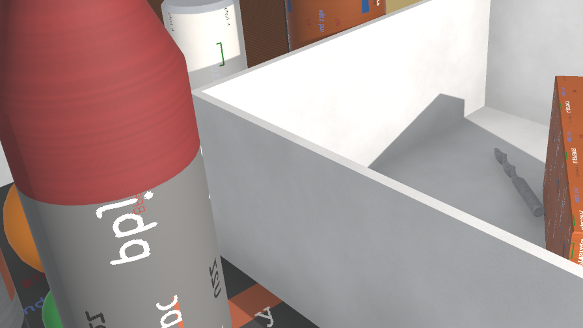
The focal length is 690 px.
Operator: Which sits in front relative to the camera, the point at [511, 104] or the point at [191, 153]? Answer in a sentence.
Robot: Of the point at [511, 104] and the point at [191, 153], the lower depth value goes to the point at [191, 153].
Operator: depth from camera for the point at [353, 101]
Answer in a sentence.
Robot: The picture puts the point at [353, 101] at a depth of 19.8 inches.
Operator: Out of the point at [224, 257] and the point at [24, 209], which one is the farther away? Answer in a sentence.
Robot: Depth comparison of the point at [224, 257] and the point at [24, 209]: the farther is the point at [224, 257].
